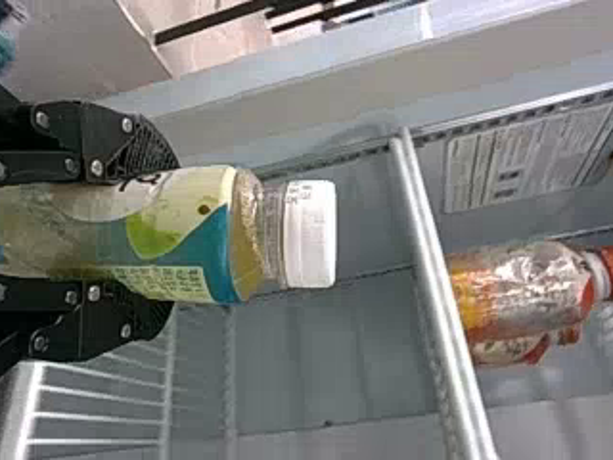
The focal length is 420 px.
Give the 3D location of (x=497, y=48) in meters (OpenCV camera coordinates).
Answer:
(0.124, -0.118, 0.268)

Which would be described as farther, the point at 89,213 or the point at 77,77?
the point at 77,77

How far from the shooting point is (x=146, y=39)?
1061 millimetres

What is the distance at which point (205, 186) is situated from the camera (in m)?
0.143

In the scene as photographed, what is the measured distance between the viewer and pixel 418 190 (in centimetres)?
27.4

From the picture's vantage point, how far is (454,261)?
30.6 centimetres

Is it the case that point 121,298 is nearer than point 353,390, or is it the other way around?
point 121,298

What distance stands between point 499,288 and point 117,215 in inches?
9.60

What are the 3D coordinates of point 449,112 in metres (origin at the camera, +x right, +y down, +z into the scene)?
(0.110, -0.091, 0.317)

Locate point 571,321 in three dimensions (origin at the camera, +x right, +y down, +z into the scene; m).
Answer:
(0.180, 0.062, 0.279)

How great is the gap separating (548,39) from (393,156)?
122 millimetres

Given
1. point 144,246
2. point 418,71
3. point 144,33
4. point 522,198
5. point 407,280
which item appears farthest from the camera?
point 144,33

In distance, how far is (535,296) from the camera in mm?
274

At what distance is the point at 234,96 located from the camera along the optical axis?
288 millimetres

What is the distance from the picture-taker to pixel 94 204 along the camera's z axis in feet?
0.485

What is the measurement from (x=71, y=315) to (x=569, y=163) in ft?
1.407

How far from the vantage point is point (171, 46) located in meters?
1.192

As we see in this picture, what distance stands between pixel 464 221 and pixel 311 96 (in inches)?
10.71

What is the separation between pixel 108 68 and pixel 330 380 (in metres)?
1.010

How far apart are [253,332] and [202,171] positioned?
509mm

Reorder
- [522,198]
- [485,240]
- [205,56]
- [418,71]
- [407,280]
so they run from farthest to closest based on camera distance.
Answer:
[205,56] → [407,280] → [485,240] → [522,198] → [418,71]

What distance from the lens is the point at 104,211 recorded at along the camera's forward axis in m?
0.147
